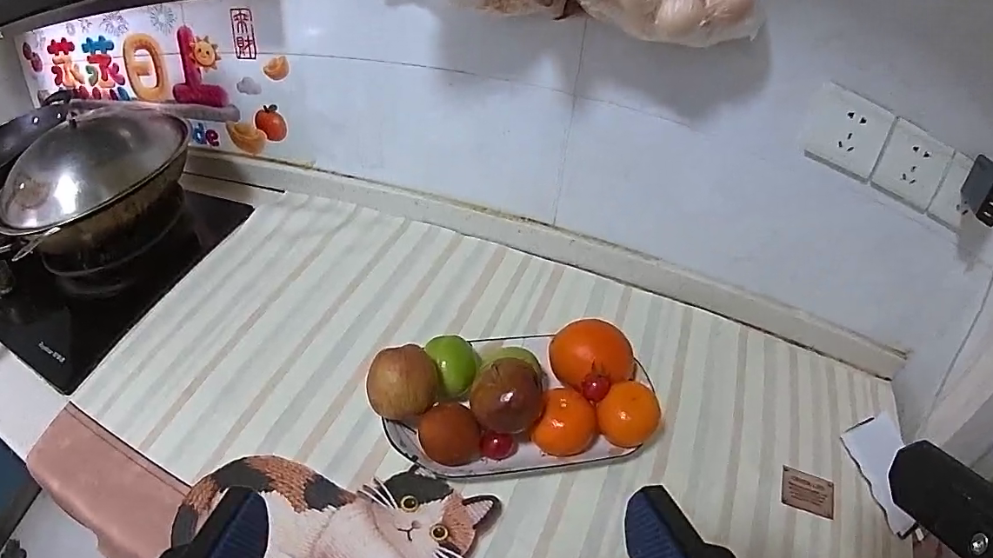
How wide does the dark pomegranate measure? Answer in inches. Digits only.
2.5
Which is at less depth: the cat-shaped mat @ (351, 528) or the wok?
cat-shaped mat
Estimate the camera's range to the white oval plate. Answer in inches. Digits only.
19.3
